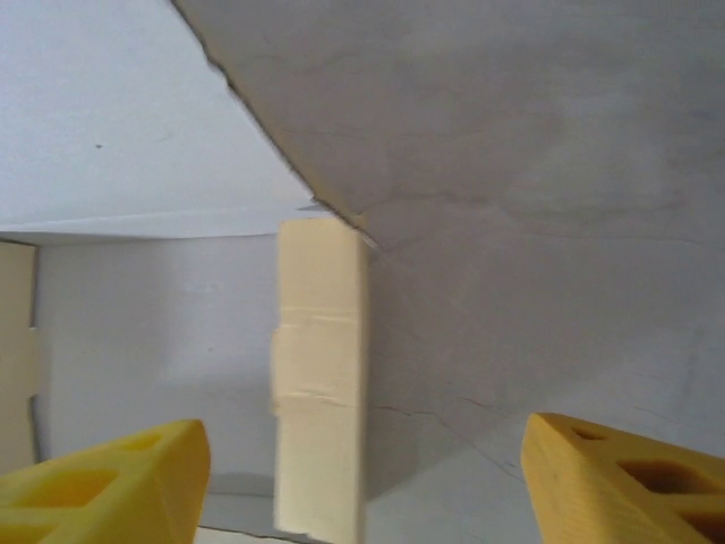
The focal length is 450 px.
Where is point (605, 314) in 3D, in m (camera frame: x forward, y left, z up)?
(0.225, -0.126, -0.021)

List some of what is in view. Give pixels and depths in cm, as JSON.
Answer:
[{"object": "tan side wall", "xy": [321, 385], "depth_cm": 19.1}]

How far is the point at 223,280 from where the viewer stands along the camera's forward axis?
271 millimetres

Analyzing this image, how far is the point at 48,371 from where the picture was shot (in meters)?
0.278

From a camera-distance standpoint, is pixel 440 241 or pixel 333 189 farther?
pixel 333 189

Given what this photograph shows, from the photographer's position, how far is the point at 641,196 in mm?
237

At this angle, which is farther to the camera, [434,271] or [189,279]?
[189,279]

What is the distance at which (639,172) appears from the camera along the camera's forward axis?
0.788ft

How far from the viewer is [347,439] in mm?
187

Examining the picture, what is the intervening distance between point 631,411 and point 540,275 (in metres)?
0.077

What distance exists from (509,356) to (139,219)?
201mm

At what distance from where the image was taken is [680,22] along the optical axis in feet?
0.849

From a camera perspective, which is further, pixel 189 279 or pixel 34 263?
pixel 34 263

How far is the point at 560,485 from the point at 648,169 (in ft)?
0.735

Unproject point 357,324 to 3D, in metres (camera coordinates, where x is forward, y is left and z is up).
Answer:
(0.187, 0.000, -0.021)

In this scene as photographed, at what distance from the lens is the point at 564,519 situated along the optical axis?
7.7cm

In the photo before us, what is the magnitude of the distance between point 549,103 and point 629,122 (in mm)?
44

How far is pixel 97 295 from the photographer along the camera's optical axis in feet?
0.939
